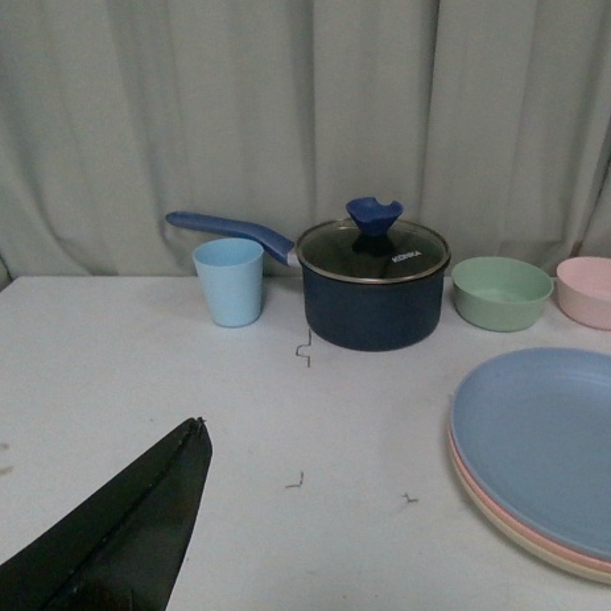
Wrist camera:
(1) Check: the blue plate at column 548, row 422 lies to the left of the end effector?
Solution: no
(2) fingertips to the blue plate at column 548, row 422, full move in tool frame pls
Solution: 15.0 cm to the right / 24.3 cm down / 27.1 cm forward
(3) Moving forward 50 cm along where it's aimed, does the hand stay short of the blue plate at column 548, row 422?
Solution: no
